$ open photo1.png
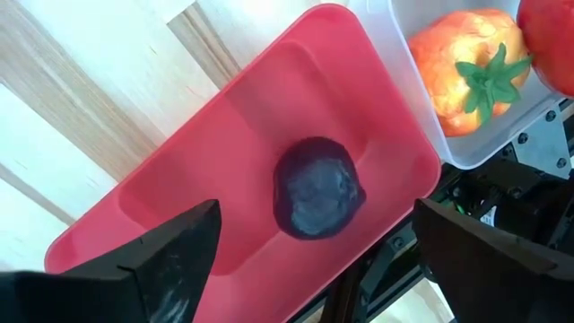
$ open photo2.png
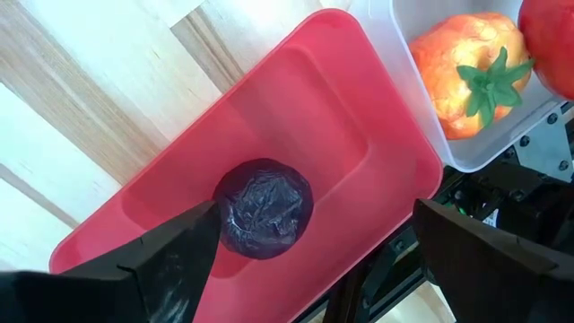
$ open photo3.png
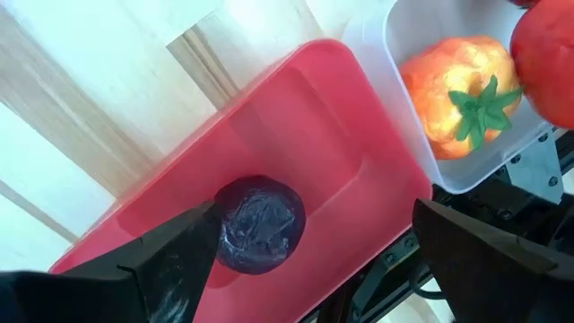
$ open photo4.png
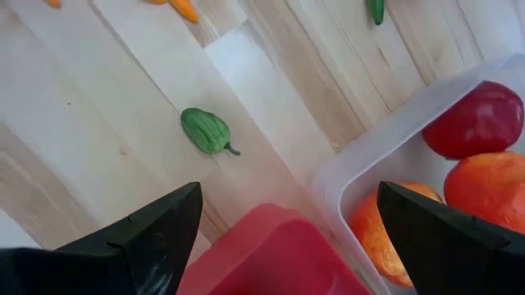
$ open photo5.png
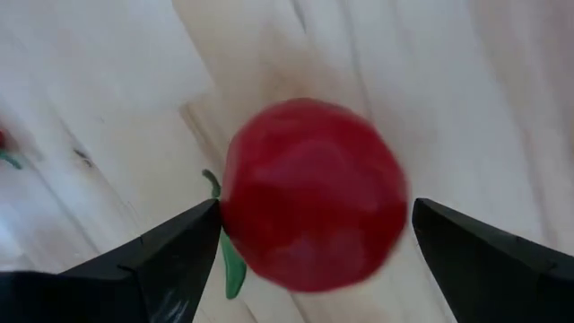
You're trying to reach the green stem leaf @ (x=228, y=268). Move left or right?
Left
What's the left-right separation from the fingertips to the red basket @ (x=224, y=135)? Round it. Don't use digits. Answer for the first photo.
Six centimetres left
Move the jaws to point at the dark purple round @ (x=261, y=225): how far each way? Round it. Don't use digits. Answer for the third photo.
Three centimetres left, then four centimetres down
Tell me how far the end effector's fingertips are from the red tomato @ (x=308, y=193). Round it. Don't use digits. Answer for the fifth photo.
Three centimetres
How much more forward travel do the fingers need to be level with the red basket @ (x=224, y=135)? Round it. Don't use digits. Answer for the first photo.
Ten centimetres
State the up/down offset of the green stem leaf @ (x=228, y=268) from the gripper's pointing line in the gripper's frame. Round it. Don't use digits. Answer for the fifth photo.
Five centimetres down
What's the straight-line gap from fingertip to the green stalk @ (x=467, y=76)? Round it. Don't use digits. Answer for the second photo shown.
Twelve centimetres
